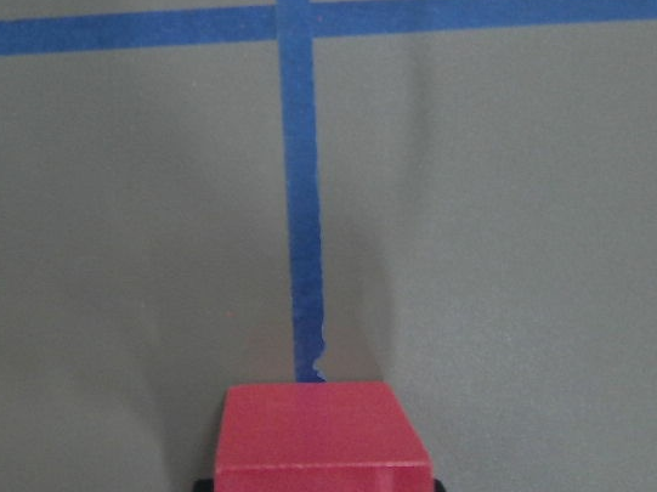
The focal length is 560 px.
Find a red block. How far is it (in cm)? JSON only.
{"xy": [295, 436], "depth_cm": 14.4}
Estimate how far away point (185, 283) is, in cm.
17.3
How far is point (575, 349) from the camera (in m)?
0.177
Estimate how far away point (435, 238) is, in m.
0.172
